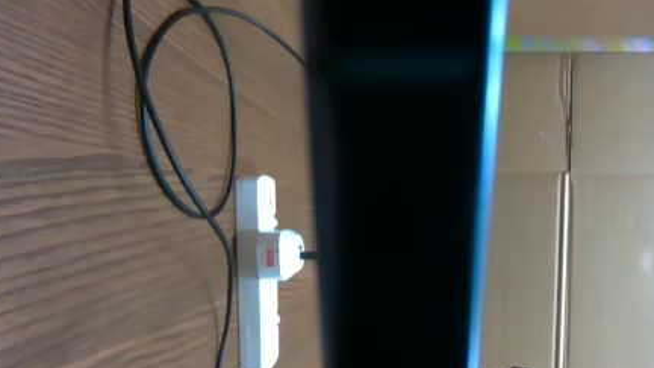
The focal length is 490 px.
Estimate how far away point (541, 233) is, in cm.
89.4
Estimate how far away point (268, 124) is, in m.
0.59
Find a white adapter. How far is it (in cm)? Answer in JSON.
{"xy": [268, 249], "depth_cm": 48.3}
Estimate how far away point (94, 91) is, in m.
0.29
